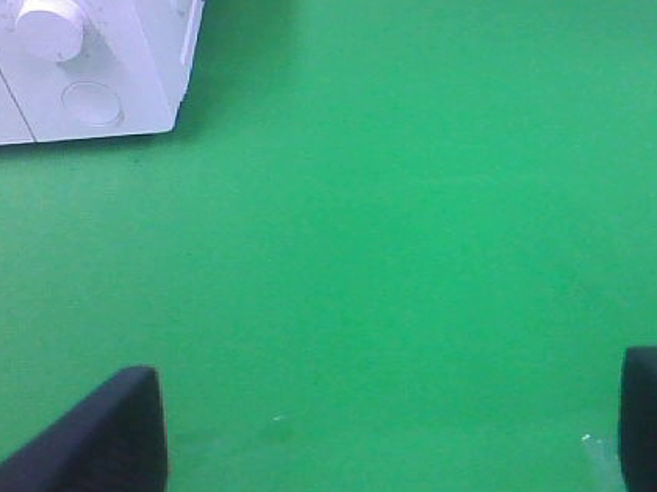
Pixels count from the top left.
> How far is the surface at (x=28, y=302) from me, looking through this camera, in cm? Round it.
Around 46 centimetres.
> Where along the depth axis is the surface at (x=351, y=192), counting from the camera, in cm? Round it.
Around 49 centimetres.
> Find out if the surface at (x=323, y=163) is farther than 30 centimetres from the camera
yes
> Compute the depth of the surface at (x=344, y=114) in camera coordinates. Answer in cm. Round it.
Roughly 54 centimetres.
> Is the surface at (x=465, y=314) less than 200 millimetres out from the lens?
no
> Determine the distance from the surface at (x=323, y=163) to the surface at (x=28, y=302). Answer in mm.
I get 192 millimetres.
